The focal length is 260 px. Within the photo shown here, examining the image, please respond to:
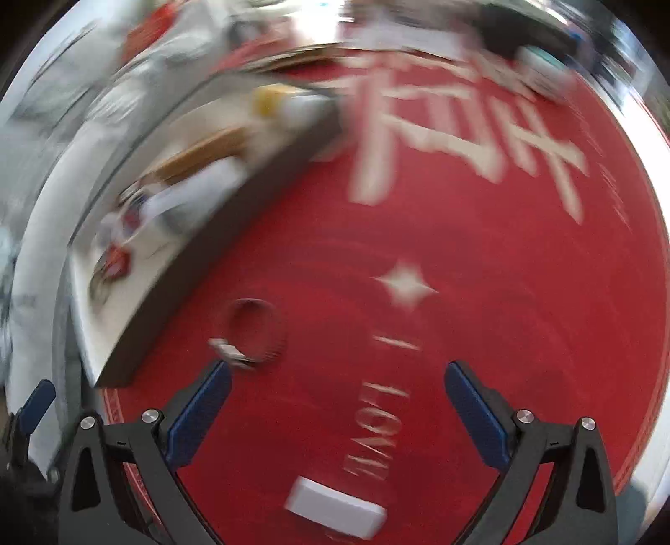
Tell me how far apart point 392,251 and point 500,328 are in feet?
0.258

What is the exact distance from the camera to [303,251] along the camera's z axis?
0.158 meters

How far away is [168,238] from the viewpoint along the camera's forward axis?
0.480 ft

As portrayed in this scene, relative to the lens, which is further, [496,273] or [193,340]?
[193,340]

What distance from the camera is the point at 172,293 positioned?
0.462 feet

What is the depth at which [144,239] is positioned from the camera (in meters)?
0.151

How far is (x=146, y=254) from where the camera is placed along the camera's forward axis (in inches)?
6.76

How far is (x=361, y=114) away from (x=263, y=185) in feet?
0.367

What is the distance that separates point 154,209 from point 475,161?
23.3 cm

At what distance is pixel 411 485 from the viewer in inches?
4.34

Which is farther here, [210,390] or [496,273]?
[496,273]

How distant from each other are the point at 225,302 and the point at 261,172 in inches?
3.36

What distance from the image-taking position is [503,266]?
0.440 ft

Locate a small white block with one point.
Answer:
(335,509)

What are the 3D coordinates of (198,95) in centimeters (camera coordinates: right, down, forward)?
(-16.2, -22.2, 20.6)

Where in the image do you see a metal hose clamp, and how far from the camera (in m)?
(251, 333), 0.150 m

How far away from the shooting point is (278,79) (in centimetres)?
17.0

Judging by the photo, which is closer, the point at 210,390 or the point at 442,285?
the point at 210,390

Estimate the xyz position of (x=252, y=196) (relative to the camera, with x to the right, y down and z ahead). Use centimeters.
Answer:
(-5.4, -5.7, 15.0)
